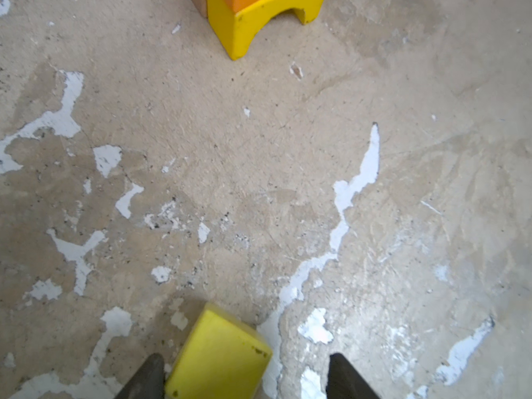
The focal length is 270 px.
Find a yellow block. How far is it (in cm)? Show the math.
Location: (225, 354)
Opposite edges: (182, 348), (257, 387)
Apparent size = sqrt((257 - 182)^2 + (387 - 348)^2) = 85 px
Physical size: about 2.8 cm
Distance from the camera = focal length * physical size / apparent size = 270 * 2.8 / 85 = 8.9 cm
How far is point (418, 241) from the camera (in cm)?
14.4
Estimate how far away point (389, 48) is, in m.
0.162
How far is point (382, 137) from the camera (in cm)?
15.2
